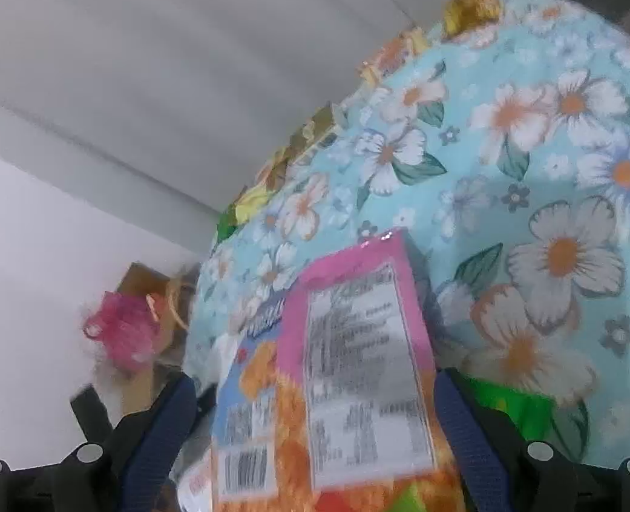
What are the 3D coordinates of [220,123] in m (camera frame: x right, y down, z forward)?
(-0.288, -0.412, 1.085)

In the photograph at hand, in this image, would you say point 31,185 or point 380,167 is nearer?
point 380,167

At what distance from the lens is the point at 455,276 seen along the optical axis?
19.9 cm

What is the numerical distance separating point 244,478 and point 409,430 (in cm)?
9.4

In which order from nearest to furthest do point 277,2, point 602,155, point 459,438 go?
point 459,438 → point 602,155 → point 277,2

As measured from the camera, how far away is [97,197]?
1046 millimetres

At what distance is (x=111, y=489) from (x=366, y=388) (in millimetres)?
125

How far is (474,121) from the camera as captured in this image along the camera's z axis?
235 mm

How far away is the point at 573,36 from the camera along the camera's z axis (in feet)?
0.63

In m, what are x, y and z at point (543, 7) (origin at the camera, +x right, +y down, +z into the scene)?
(0.199, -0.223, 0.230)

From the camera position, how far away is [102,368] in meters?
1.25

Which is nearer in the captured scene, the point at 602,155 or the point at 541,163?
the point at 602,155

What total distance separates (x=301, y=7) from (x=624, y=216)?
0.98 metres

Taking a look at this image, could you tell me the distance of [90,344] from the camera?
1.28m

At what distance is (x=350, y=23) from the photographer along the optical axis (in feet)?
2.91

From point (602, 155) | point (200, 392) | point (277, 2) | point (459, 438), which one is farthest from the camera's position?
point (277, 2)

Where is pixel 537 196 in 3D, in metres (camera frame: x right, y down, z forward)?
(0.120, -0.034, 0.176)

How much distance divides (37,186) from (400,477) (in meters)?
1.23

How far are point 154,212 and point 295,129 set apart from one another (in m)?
0.54

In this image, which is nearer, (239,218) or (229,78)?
(239,218)

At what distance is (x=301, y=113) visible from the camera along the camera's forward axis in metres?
1.08

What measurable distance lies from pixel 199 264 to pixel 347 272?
3.620 feet

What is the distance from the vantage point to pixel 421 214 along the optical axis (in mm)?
241
